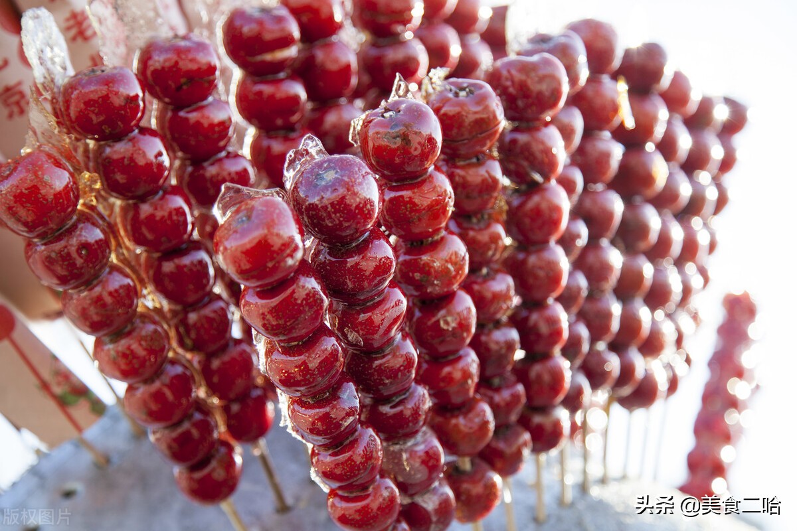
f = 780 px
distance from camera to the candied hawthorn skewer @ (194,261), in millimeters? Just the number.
338
